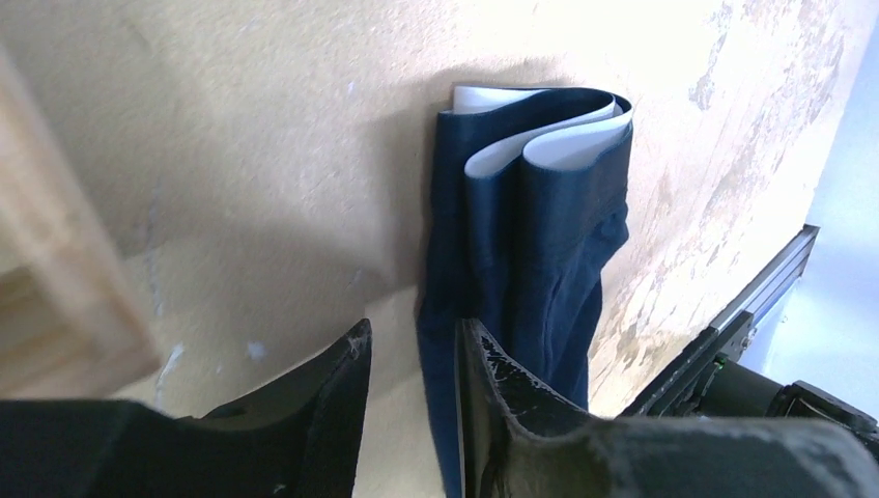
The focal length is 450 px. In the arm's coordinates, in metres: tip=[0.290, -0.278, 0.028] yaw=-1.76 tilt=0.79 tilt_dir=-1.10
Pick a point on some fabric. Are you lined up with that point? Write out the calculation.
Fabric: at (532, 147)
Going straight down, the gripper lands at: (392, 307)
Offset right in the image ≈ 0.032 m
Offset up in the image ≈ 0.058 m
Image right, in the arm's axes = (cos(yaw), sin(yaw)) = (cos(-1.76), sin(-1.76)) = (-0.188, -0.982)
Image up, in the arm's axes = (-sin(yaw), cos(yaw)) = (0.982, -0.188)
Move = offset right × image right + offset up × image up = 0.032 × (-0.188, -0.982) + 0.058 × (0.982, -0.188) = (0.051, -0.042) m
Target = tip + move = (0.290, -0.278) + (0.051, -0.042) = (0.341, -0.320) m
Length of the move = √(0.051² + (-0.042)²) = 0.066 m
Lined up (within 0.02 m)? 0.066 ≥ 0.02, so no
